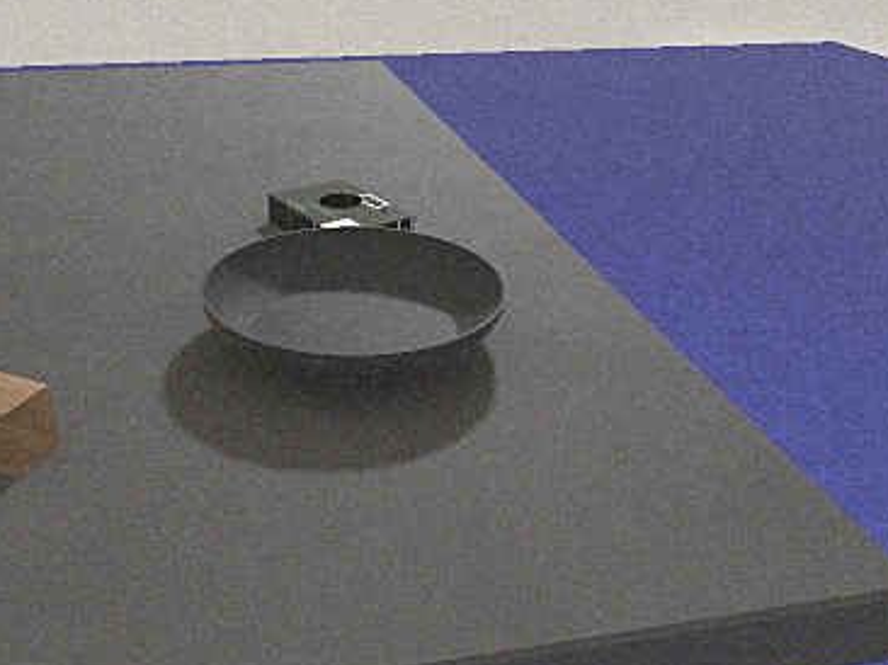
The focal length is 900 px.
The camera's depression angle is 28 deg.
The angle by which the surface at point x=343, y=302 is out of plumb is 90 deg.
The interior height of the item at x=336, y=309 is 2 cm.
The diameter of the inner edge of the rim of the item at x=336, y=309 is 12 cm.
